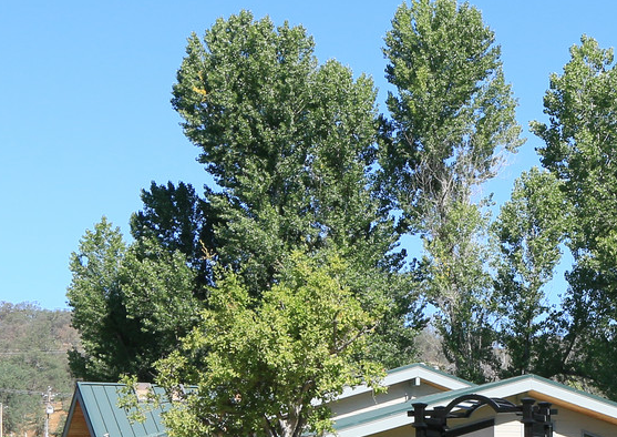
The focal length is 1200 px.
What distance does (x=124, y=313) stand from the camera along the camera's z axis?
49.8 meters

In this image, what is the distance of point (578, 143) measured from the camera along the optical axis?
4862cm

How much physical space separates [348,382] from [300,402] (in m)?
0.67

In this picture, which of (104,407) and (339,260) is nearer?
(339,260)

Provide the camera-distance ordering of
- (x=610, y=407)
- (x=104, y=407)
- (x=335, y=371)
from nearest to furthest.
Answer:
(x=335, y=371) < (x=610, y=407) < (x=104, y=407)

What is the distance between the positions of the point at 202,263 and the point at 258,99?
23.8 ft

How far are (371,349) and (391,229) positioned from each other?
17.0 feet

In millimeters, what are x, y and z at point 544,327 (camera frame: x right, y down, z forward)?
(9288, 4294, 46989)

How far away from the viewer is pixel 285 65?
4651 cm

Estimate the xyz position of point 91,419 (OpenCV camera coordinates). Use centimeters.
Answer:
(-638, 590, 3486)

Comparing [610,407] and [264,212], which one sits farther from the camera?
[264,212]

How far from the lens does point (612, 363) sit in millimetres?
46241

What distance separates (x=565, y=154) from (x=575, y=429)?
22.5m

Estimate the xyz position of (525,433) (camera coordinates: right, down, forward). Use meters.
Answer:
(3.83, 3.78, 20.97)

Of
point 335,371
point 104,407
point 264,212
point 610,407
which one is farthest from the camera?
point 264,212

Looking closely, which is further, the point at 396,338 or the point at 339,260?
the point at 396,338

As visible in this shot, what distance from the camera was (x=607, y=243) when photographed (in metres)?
45.2

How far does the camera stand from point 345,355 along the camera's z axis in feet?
48.5

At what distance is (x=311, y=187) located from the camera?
151 ft

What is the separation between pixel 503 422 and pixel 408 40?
2350 cm

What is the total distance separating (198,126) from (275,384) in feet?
110

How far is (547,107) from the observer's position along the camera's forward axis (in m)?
51.0

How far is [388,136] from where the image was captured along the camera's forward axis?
4949cm
